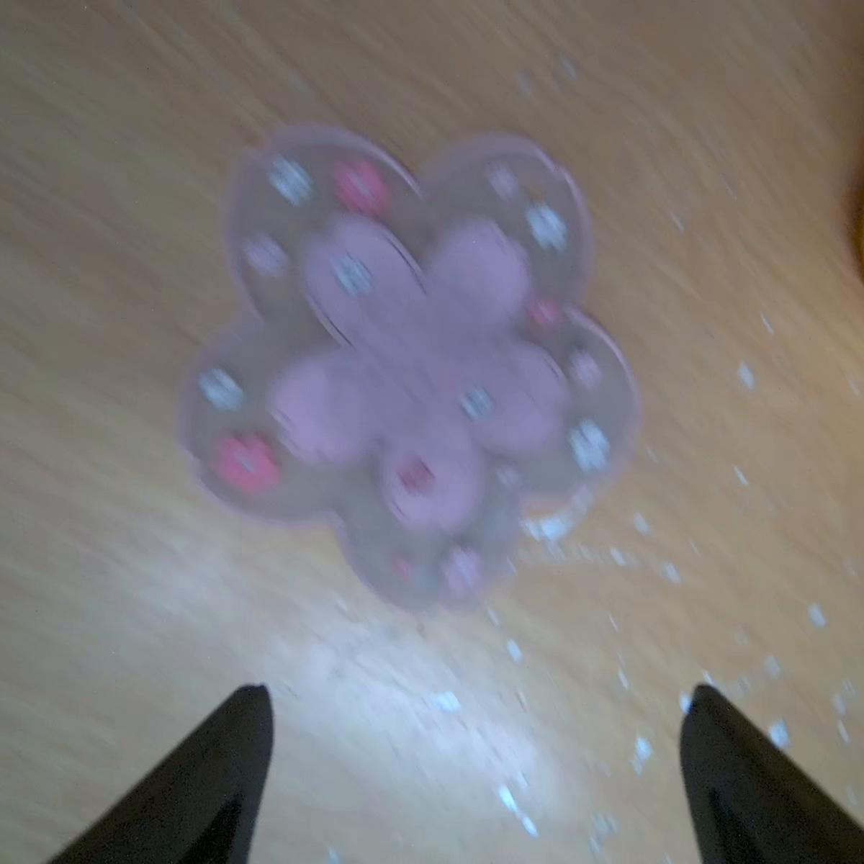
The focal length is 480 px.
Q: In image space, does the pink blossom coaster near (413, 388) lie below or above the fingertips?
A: Above
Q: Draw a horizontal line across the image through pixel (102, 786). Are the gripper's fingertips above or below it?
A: Above
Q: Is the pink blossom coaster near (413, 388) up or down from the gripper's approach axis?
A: Up
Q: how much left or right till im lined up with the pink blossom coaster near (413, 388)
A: Left: 1.4 centimeters
